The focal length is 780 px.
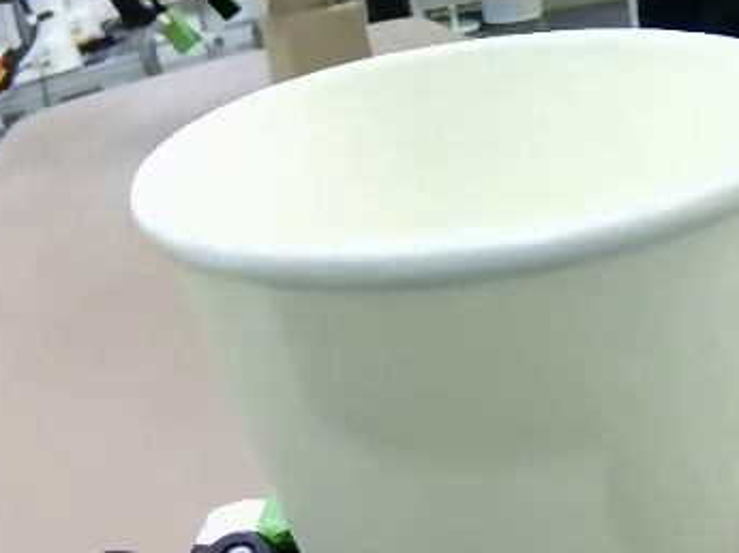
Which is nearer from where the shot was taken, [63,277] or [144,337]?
[144,337]

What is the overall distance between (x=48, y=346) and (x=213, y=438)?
0.157 meters

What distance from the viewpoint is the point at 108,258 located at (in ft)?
1.676

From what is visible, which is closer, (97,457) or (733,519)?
(733,519)

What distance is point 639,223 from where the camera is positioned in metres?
0.061

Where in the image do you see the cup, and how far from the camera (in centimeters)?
[489,339], 6.6 centimeters

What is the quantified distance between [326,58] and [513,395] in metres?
0.706

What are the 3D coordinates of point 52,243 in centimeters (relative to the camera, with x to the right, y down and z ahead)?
(-24.2, -2.2, 56.2)

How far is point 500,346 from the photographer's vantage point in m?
0.066

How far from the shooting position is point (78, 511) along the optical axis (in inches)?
11.44

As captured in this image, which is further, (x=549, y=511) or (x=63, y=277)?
(x=63, y=277)

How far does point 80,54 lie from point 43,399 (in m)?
2.147

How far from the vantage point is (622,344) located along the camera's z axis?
0.067 m

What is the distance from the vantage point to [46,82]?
2.123 metres

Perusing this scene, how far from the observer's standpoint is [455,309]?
0.065m

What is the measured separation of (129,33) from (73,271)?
2.323 metres

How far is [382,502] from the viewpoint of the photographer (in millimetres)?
81

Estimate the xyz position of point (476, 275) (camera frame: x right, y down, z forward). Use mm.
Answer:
(9, 0, 62)
